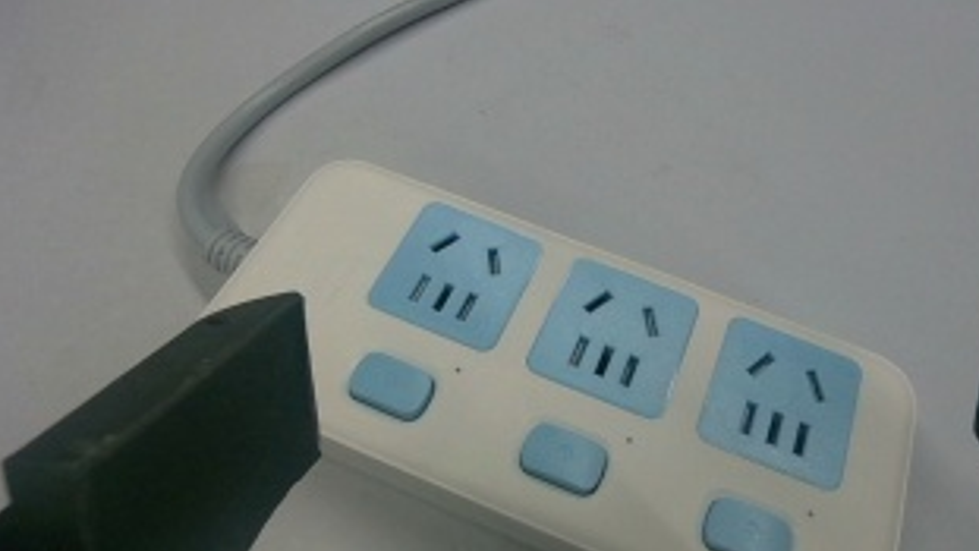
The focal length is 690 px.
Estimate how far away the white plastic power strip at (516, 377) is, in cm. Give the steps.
Actual span: about 16.2 cm
Endpoints: (243, 268), (898, 530)
Apparent span = sqrt((898 - 243)^2 + (530 - 268)^2) = 705 px
Distance = focal length * actual span / apparent span = 690 * 16.2 / 705 = 15.9 cm
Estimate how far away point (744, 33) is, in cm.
26.8
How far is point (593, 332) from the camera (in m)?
0.164
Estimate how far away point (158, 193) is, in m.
0.208
